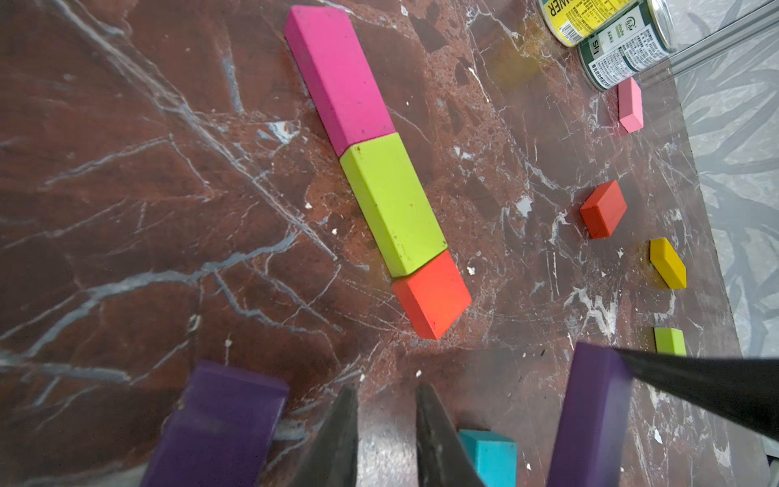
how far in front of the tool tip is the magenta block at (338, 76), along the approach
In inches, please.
approx. 3 inches
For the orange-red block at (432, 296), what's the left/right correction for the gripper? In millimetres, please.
21 millimetres right
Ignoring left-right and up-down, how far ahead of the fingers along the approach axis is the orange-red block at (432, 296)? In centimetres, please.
approx. 4 centimetres
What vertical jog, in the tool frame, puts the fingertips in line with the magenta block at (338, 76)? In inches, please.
4 inches up
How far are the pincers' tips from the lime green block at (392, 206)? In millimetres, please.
approx. 72 millimetres
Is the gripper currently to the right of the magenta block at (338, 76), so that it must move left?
yes
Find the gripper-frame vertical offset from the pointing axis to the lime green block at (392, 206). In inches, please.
2 inches up
